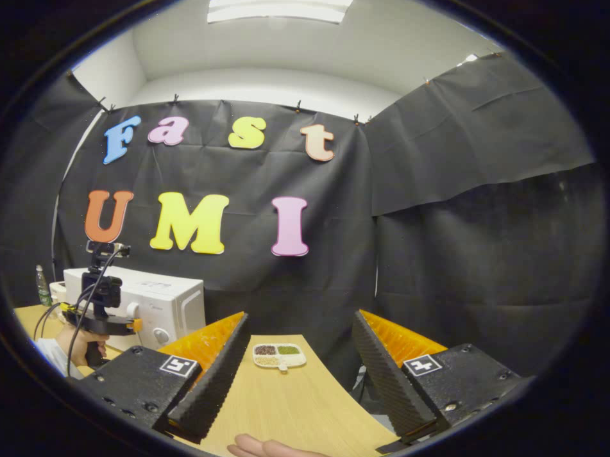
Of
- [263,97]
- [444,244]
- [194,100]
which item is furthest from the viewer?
[263,97]

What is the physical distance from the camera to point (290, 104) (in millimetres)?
1103

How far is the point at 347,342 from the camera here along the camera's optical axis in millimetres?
899

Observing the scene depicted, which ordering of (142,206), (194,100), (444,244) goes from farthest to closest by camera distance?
1. (194,100)
2. (142,206)
3. (444,244)

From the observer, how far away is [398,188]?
86.4 cm

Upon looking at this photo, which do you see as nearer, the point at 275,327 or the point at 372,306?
the point at 275,327

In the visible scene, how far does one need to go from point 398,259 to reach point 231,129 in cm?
113.5

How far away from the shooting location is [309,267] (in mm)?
926

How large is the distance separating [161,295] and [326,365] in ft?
3.042

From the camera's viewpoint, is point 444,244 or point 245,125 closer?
point 444,244

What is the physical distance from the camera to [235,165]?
0.931 meters

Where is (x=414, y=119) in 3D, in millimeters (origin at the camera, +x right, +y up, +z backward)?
(536, 599, -755)

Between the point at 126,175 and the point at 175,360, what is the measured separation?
1.122 metres

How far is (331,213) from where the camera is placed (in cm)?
101.5

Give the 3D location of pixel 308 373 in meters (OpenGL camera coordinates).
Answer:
(0.016, -0.455, -0.433)

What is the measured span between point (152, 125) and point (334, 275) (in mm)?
1389

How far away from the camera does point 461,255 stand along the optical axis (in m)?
0.545

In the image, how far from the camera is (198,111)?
0.911 metres

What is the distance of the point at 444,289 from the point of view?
587 millimetres

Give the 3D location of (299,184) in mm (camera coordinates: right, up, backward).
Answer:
(-24, 245, -994)

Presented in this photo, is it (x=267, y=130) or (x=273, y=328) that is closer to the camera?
(x=273, y=328)

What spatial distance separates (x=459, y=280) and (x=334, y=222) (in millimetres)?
654

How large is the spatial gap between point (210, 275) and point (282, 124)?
1000 millimetres
